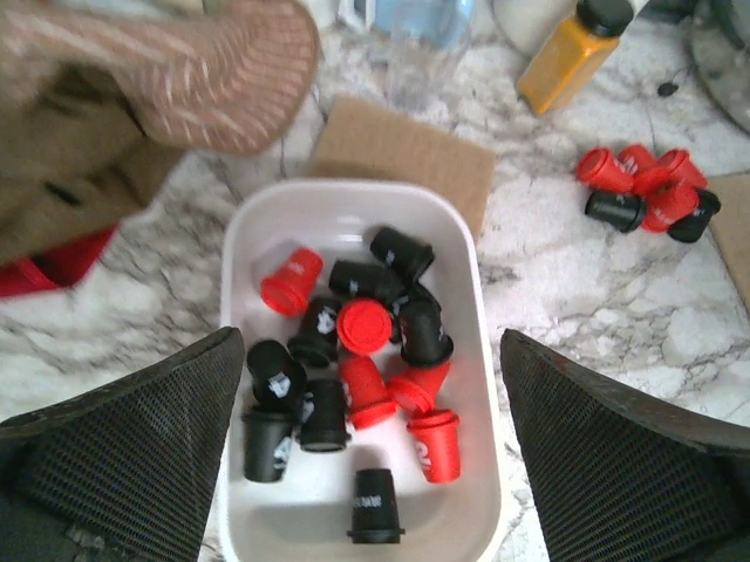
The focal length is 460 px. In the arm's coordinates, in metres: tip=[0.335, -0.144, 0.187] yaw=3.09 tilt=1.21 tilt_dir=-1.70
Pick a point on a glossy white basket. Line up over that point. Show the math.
Glossy white basket: at (295, 520)
Where the gripper would land: (316, 387)
Gap right in the image ≈ -0.008 m
Gap up in the image ≈ -0.083 m
Image right, in the arm's axes = (cos(yaw), sin(yaw)) = (cos(3.09), sin(3.09)) = (-0.999, 0.052)
Image up, in the arm's axes = (-sin(yaw), cos(yaw)) = (-0.052, -0.999)
Move = gap right × image right + gap up × image up = -0.008 × (-0.999, 0.052) + (-0.083) × (-0.052, -0.999) = (0.012, 0.083) m
Goal = tip + move = (0.335, -0.144) + (0.012, 0.083) = (0.347, -0.061) m
Length of the move = √(0.012² + 0.083²) = 0.084 m
Lined up to begin with (within 0.02 m)? 0.084 ≥ 0.02, so no
